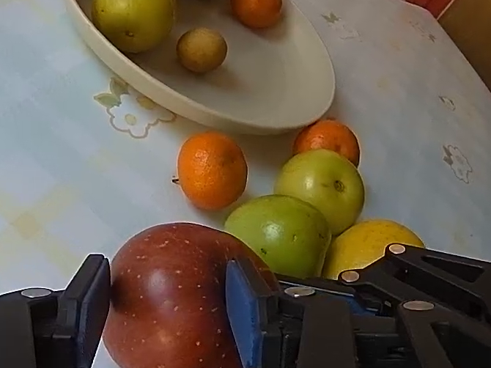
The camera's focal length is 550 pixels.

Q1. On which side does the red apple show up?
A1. left

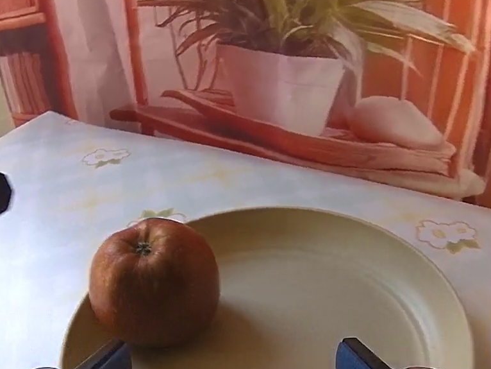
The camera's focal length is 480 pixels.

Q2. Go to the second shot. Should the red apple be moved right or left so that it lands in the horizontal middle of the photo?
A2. right

